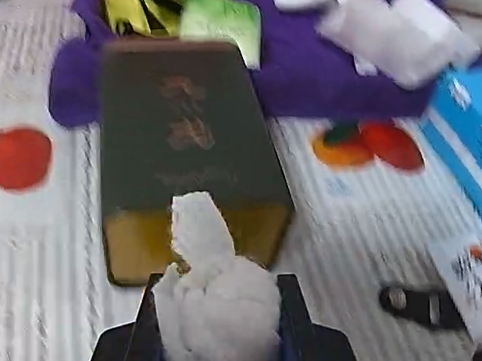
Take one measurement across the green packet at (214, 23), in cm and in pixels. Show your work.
Real span ≈ 5.6 cm
Edges: (182, 13), (260, 39)
Span in pixels = √((260 − 182)² + (39 − 13)²) = 82 px
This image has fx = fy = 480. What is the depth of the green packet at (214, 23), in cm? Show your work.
Depth = focal length × real span ÷ span in pixels = 480 × 5.6 ÷ 82 = 32.8 cm
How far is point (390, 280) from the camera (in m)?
0.244
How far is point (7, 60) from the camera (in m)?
0.329
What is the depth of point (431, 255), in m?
0.259
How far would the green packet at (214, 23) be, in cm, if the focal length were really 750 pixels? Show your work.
Depth = focal length × real span ÷ span in pixels = 750 × 5.6 ÷ 82 = 51.2 cm
